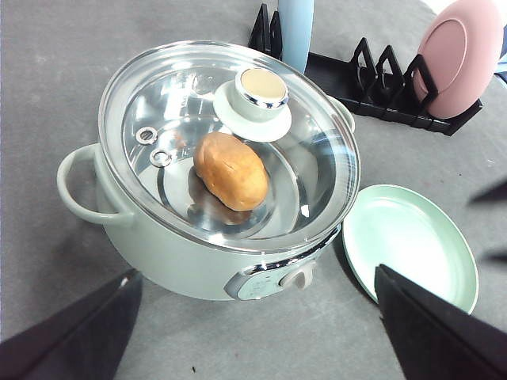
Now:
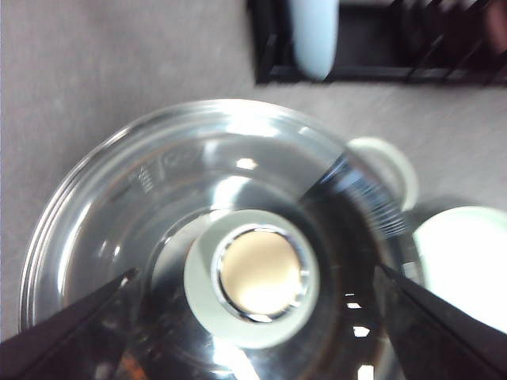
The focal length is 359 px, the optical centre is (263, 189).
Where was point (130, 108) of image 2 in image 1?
hidden
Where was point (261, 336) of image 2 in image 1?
[255, 132]
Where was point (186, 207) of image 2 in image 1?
[197, 127]
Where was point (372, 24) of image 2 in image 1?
[334, 74]
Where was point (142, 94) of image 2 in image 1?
hidden
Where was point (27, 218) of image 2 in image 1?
[68, 128]
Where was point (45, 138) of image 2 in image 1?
[93, 84]
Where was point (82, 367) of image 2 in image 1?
on the gripper
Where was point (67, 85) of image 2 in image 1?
[116, 59]
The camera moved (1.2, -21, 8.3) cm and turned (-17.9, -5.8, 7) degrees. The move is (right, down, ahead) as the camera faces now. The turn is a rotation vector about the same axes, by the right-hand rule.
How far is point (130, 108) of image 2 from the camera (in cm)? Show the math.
In image 1: hidden, so can't triangulate
Depth ≈ 38.7 cm
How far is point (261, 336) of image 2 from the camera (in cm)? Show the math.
In image 1: (255, 132)
Lens distortion: small
With the camera's turn undone = (255, 132) rotated by (17.9, 5.8, -7) degrees = (278, 6)
Parallax in y = 6 − 336 = -330 px
Pixels from centre = 6 − 189 = -183 px
Depth = (focal length × move down − pixels from centre × move ahead) ÷ parallax = (359 × (-21) − (-183) × 8.3) ÷ (-330) = (-7539 − (-1518.9)) ÷ (-330) = -6020.1 ÷ (-330) = 18.2 cm
